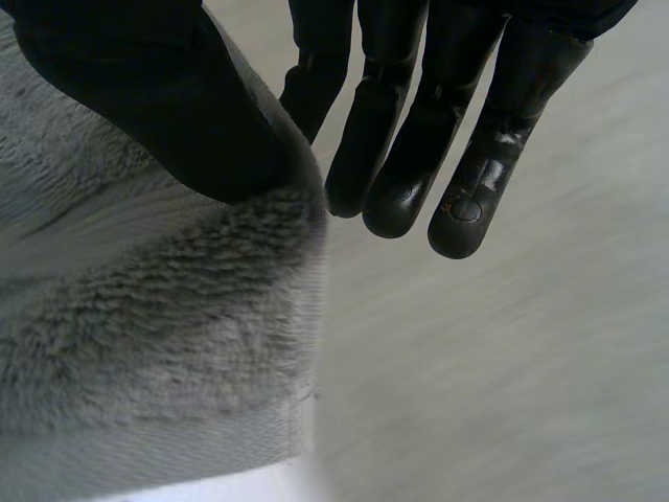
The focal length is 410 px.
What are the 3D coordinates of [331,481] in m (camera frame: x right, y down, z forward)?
(0.001, 0.323, 0.565)

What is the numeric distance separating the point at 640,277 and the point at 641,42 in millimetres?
279

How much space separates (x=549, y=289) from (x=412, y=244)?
0.173m

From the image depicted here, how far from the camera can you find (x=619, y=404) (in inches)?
18.72

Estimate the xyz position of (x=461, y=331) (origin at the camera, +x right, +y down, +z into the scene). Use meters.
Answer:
(0.166, 0.106, 0.523)

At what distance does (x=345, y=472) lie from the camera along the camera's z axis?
55.9 centimetres

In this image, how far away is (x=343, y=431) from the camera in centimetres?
56.0

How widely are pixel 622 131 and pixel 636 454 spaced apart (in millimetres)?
377

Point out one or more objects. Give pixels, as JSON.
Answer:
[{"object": "towel", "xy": [145, 336]}]

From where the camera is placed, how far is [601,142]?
1.608 feet

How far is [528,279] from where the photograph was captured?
1.656 feet

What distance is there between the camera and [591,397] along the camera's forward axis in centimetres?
48.3

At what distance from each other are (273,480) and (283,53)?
0.592 meters

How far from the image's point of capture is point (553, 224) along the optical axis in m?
0.500

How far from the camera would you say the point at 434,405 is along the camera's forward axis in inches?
20.84
